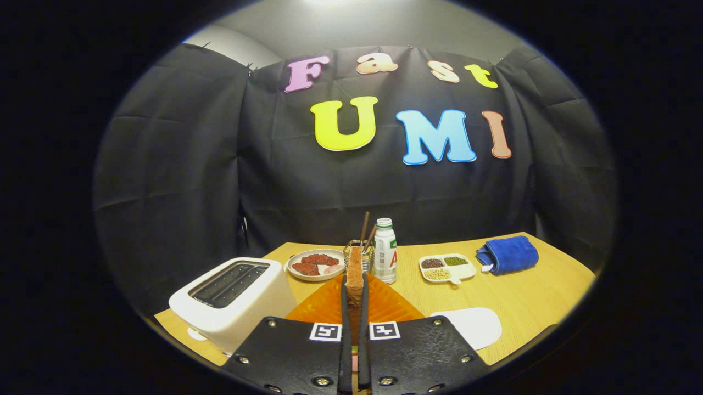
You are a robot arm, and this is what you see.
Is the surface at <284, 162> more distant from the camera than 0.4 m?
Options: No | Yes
Yes
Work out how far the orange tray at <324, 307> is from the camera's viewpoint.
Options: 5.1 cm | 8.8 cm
8.8 cm
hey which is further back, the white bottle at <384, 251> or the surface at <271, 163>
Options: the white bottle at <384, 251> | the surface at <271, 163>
the surface at <271, 163>
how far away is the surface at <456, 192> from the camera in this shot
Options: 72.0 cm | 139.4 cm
72.0 cm
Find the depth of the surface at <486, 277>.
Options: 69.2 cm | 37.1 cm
37.1 cm
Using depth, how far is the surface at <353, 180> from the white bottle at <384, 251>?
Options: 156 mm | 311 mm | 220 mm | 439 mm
439 mm
